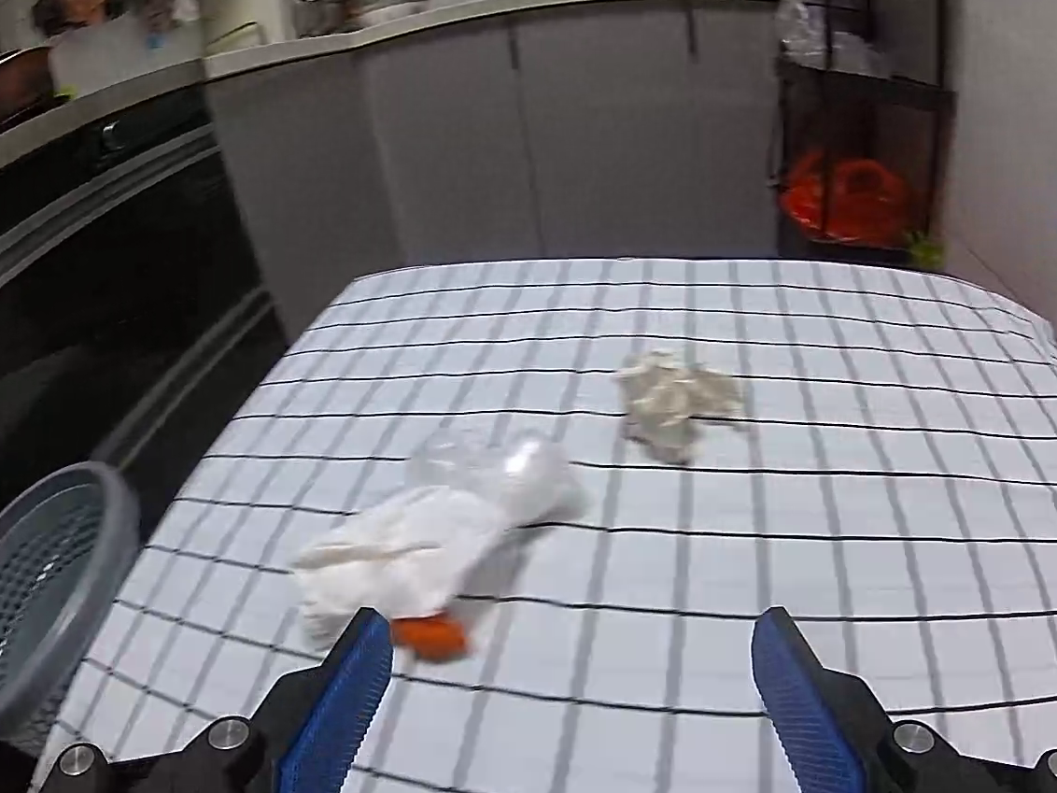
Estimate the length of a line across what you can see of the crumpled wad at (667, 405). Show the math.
True size ≈ 6.5 cm
Edges: (626, 438), (714, 369)
Size in the image = √((714 − 626)² + (438 − 369)²) = 112 px
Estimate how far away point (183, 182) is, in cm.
59.5
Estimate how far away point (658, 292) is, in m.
0.47
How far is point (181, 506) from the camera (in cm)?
34.3
